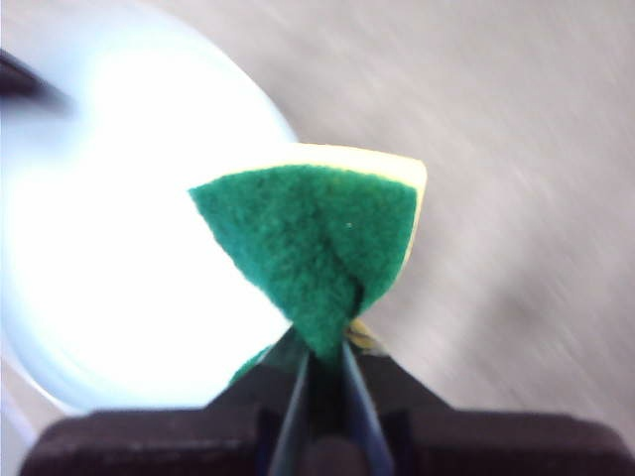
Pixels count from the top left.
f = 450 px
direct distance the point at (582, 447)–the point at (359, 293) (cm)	6.1
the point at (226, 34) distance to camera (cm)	48.0
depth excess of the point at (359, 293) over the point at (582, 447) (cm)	5.5
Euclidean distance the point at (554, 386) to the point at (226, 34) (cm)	44.6
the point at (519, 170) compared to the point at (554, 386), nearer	point at (554, 386)
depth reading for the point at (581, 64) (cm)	40.9
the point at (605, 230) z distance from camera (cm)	34.1
